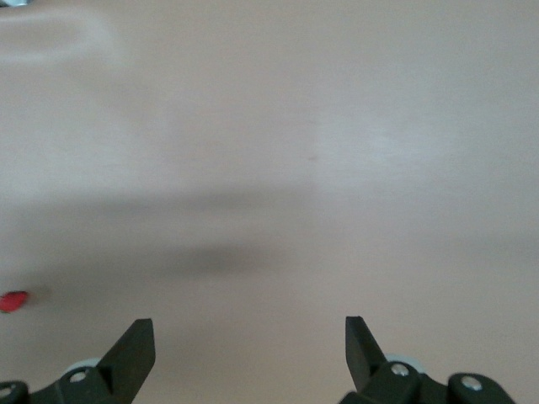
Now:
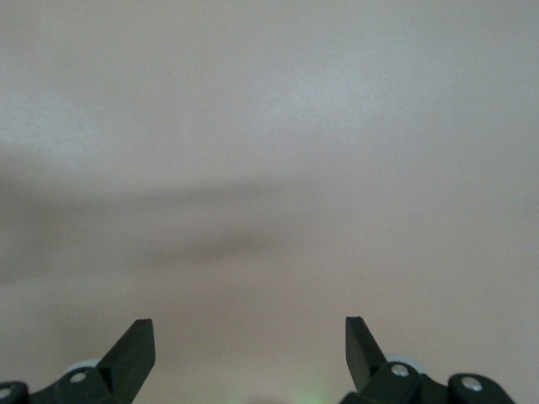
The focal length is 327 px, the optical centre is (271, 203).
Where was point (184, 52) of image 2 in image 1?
[335, 137]
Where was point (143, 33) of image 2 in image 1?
[287, 112]
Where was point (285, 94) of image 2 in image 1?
[455, 195]
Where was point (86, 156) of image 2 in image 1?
[197, 250]
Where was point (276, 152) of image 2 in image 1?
[436, 264]
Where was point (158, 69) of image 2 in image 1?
[300, 155]
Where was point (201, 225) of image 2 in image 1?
[329, 343]
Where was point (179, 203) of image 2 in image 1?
[305, 315]
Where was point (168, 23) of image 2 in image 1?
[319, 103]
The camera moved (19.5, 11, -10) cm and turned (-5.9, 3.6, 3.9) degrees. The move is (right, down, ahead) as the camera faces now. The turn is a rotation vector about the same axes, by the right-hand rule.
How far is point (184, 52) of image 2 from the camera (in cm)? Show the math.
In image 1: (335, 137)
Lens distortion: small
With the camera's turn undone = (335, 137) rotated by (5.9, -3.6, -3.9) degrees = (309, 98)
Disparity in x = 309 - 184 = 125 px
Pixels from centre = 309 - 271 = 38 px
Depth = (focal length × move right - pixels from centre × move ahead) / disparity = (327 × 19.5 - 38 × (-10)) / 125 = (6376.5 - (-380)) / 125 = 6756.5 / 125 = 54.1 cm
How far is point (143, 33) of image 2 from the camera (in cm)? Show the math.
In image 1: (287, 112)
Lens distortion: small
With the camera's turn undone = (287, 112) rotated by (5.9, -3.6, -3.9) degrees = (259, 74)
Disparity in x = 259 - 143 = 116 px
Pixels from centre = 259 - 271 = -12 px
Depth = (focal length × move right - pixels from centre × move ahead) / disparity = (327 × 19.5 - (-12) × (-10)) / 116 = (6376.5 - 120) / 116 = 6256.5 / 116 = 53.9 cm
